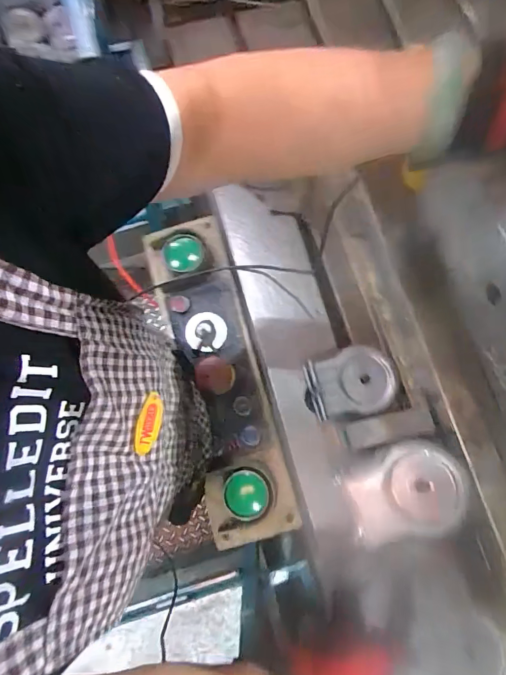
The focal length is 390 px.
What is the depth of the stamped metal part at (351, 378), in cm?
55.5
